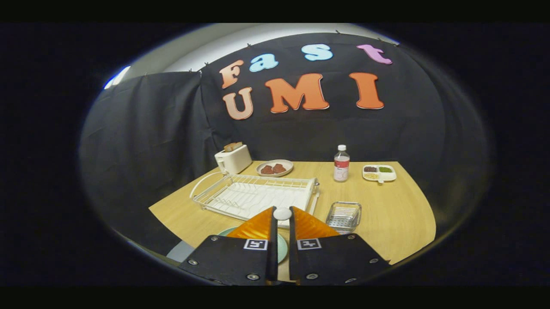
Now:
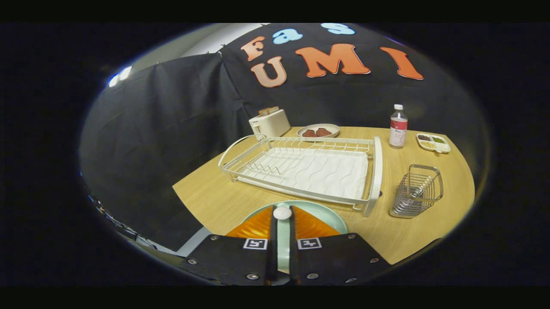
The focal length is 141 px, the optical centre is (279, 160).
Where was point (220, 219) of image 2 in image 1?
[196, 237]
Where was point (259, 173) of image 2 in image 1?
[224, 204]
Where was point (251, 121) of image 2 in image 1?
[216, 156]
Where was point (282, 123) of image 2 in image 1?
[244, 159]
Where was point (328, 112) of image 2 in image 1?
[286, 147]
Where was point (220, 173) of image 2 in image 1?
[190, 201]
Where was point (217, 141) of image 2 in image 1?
[185, 169]
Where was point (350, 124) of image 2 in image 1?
[305, 159]
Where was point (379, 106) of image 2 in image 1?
[333, 141]
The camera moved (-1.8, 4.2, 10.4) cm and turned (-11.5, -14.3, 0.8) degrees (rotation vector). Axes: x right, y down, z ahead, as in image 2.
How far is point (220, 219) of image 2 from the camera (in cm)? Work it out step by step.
In image 1: (196, 237)
Lens distortion: too large to triangulate
Depth ≈ 30.7 cm
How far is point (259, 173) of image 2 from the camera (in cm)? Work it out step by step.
In image 1: (224, 204)
Lens distortion: too large to triangulate
Depth ≈ 45.7 cm
